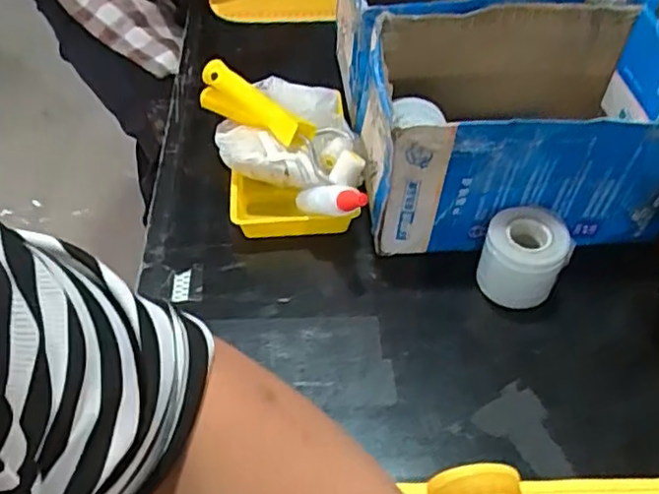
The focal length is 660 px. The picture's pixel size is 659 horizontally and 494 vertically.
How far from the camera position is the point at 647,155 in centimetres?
52.6

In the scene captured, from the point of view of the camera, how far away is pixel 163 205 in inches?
25.83

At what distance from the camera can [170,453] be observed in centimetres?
29.2

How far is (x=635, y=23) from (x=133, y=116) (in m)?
0.599

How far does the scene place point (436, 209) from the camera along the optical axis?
56.2 centimetres

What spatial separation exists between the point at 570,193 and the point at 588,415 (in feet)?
0.611

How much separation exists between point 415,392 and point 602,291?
0.670 feet

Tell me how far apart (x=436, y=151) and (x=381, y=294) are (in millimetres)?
143

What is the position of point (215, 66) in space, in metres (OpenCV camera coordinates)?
(-0.114, -0.181, 0.657)

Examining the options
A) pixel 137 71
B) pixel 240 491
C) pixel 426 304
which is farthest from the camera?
pixel 137 71

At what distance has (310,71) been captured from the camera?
0.855 m

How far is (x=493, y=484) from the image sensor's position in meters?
0.406

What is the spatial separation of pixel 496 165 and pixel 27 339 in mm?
398

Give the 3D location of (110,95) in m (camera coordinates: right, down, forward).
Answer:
(-0.297, -0.205, 0.891)

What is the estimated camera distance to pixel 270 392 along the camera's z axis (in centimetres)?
32.0

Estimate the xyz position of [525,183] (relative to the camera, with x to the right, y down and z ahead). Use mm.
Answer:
(164, -53, 549)

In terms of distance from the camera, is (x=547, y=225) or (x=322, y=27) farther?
(x=322, y=27)

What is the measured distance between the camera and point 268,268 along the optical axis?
0.603 m

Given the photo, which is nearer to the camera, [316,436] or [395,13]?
[316,436]

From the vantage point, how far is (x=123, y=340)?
0.275 m

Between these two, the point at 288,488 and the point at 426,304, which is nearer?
the point at 288,488

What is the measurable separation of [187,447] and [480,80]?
50.0cm

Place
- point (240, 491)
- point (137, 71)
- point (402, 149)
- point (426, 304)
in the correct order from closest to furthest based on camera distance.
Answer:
1. point (240, 491)
2. point (402, 149)
3. point (426, 304)
4. point (137, 71)
